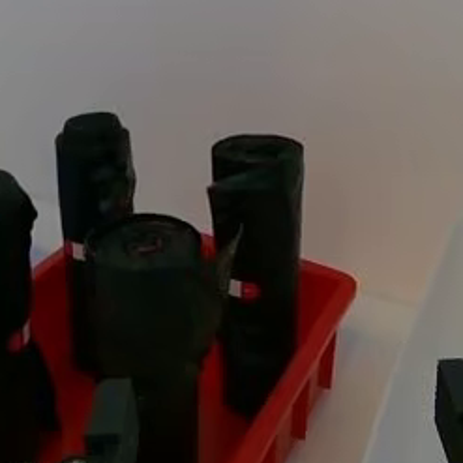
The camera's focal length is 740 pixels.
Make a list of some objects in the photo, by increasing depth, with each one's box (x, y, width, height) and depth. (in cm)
- black plastic bag roll: [208, 135, 96, 283]; 35.8 cm
- black plastic bag roll: [56, 112, 79, 263]; 38.9 cm

